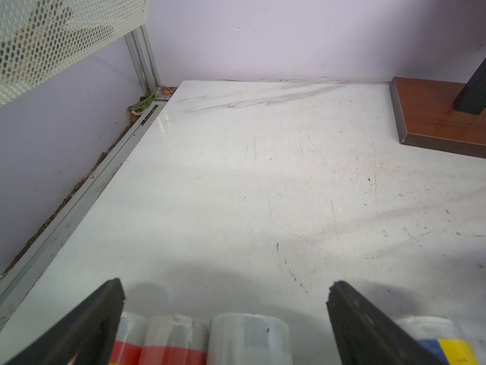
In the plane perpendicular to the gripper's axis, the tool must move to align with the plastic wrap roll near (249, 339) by 1.1 centimetres to the right and 3.6 centimetres down.
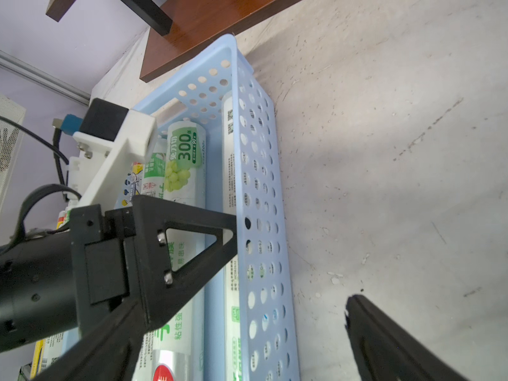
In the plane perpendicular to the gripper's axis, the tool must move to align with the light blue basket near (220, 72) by 2.4 centimetres to the left and 8.8 centimetres up.
